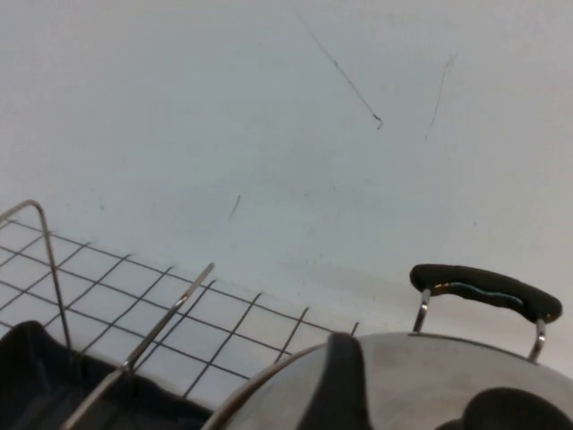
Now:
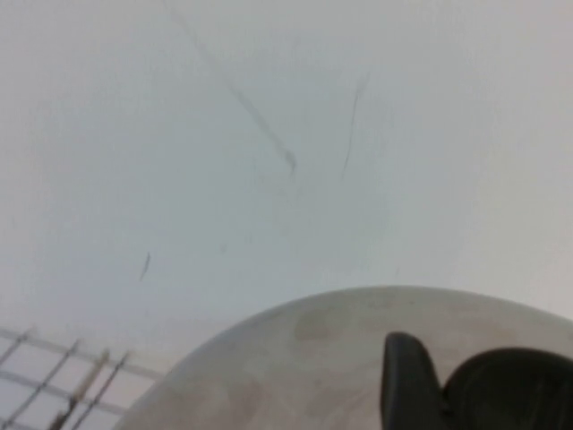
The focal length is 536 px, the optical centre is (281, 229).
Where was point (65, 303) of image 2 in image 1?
[165, 229]
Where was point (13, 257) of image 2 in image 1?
[125, 185]
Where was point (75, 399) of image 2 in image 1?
[173, 310]
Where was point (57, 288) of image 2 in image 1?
[160, 215]
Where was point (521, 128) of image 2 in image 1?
out of view
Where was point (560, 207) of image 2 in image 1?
out of view
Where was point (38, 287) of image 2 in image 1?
[144, 213]
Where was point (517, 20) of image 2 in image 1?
out of view
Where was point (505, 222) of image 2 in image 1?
out of view
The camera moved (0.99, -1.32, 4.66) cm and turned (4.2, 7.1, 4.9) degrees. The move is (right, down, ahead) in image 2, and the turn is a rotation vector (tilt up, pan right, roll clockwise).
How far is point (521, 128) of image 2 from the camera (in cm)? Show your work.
Same point in image 1: out of view, so can't triangulate
Estimated depth ≈ 33.6 cm
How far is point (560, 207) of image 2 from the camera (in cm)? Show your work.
Same point in image 1: out of view, so can't triangulate
Estimated depth ≈ 35.3 cm
